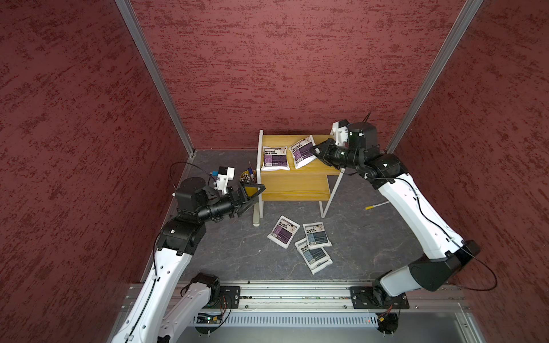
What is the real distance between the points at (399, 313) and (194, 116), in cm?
123.3
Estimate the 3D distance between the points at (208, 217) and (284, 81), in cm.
68.7
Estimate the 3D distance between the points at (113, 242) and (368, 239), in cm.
96.7
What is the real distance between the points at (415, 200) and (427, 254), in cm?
11.7
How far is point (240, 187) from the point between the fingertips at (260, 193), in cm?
10.1
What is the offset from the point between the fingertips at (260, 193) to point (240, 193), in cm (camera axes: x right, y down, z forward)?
-4.2, -1.0, -9.4
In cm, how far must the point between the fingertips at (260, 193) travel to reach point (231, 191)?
10.4
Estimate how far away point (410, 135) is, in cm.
108.1
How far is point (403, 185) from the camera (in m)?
0.47
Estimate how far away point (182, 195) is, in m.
0.47
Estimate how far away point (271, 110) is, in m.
1.06
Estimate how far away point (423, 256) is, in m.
0.49
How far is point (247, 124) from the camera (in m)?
1.12
